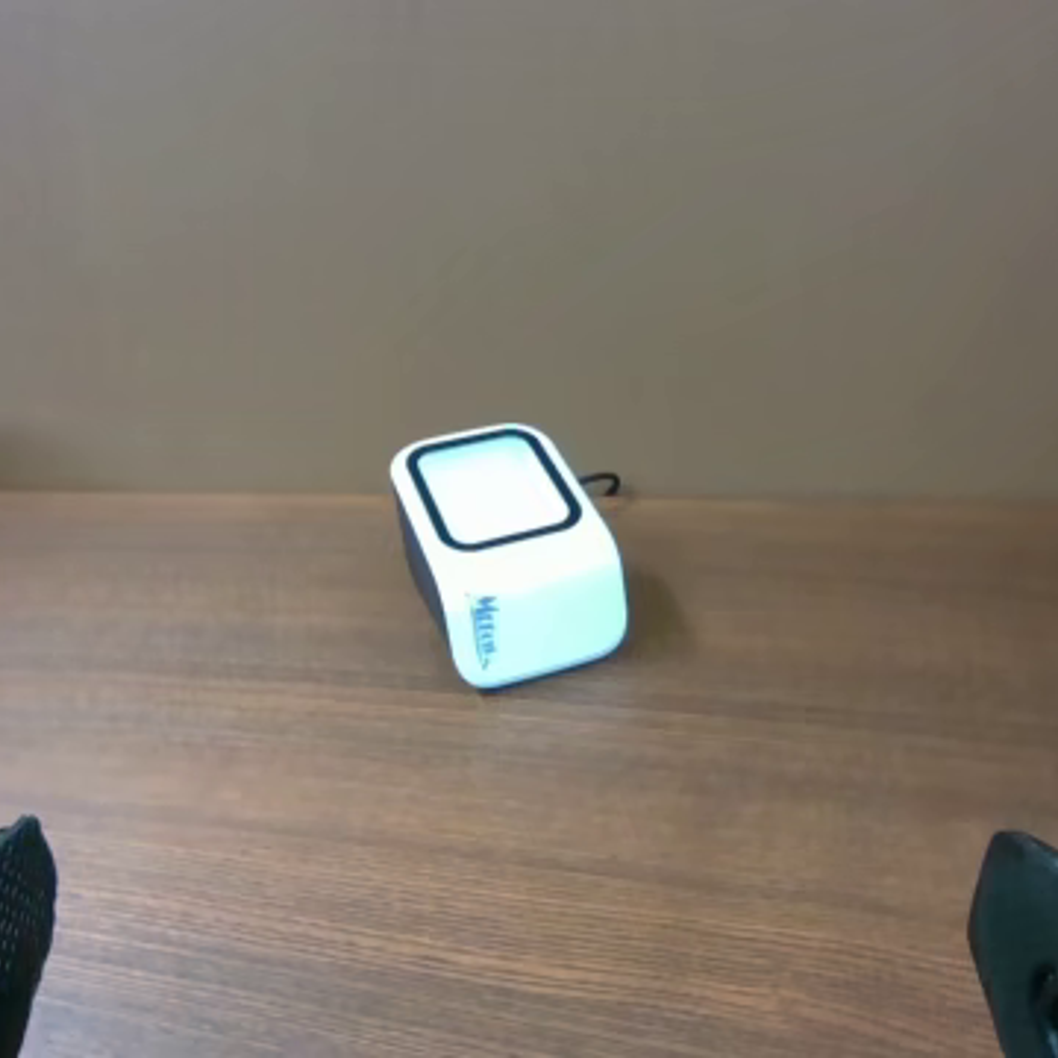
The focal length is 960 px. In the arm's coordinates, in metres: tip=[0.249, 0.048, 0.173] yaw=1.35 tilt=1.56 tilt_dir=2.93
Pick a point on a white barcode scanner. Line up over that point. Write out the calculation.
White barcode scanner: pixel (512, 556)
Going straight down, the gripper lands: below the picture
Offset right in the picture ≈ -0.016 m
Offset up in the picture ≈ 0.325 m
Picture right, in the arm's axes = (cos(yaw), sin(yaw)) = (cos(1.35), sin(1.35)) = (0.219, 0.976)
Picture up, in the arm's axes = (-sin(yaw), cos(yaw)) = (-0.976, 0.219)
Move = offset right × picture right + offset up × picture up = -0.016 × (0.219, 0.976) + 0.325 × (-0.976, 0.219) = (-0.321, 0.056) m
New position = tip + move = (0.249, 0.048) + (-0.321, 0.056) = (-0.072, 0.104) m
Length of the move = √((-0.321)² + 0.056²) = 0.326 m
Lined up already (within 0.02 m)? 0.326 ≥ 0.02, so no
